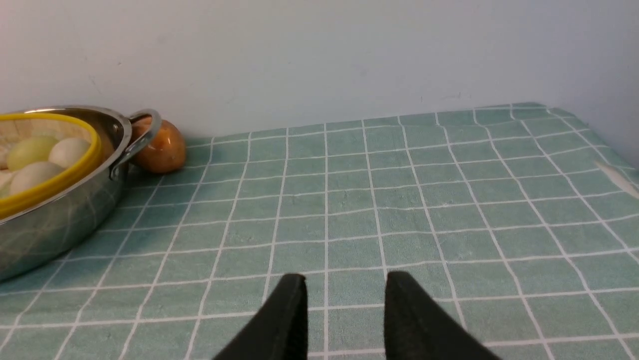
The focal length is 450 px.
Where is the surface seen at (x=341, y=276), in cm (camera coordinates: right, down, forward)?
(0.9, 6.6, 33.7)

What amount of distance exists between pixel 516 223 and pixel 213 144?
38.7 centimetres

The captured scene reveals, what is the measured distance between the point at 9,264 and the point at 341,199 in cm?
27.9

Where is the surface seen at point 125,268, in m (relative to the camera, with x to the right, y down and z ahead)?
(-0.174, 0.068, 0.387)

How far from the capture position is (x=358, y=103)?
0.557 meters

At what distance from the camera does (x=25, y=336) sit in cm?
32.9

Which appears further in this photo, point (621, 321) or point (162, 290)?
point (162, 290)

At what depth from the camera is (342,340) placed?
285mm

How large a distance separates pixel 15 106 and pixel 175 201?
0.281 meters

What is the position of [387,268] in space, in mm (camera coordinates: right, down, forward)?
(44, 60, 337)

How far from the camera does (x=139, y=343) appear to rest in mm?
309

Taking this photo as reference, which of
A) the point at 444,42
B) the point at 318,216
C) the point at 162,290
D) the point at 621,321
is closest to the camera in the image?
the point at 621,321

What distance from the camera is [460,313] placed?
0.289m

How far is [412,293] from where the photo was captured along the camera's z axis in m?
0.100

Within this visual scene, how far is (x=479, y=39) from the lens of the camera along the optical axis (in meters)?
0.509

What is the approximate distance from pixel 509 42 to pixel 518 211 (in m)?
0.232

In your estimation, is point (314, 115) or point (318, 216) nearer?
point (318, 216)

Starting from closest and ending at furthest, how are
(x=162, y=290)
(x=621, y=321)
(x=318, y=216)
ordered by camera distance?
(x=621, y=321) → (x=162, y=290) → (x=318, y=216)

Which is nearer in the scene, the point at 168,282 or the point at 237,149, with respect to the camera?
the point at 168,282

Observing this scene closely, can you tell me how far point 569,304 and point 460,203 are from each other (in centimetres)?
13.1

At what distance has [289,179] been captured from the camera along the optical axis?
0.483 meters

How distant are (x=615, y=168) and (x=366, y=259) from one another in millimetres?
247

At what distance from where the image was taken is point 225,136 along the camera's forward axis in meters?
0.593
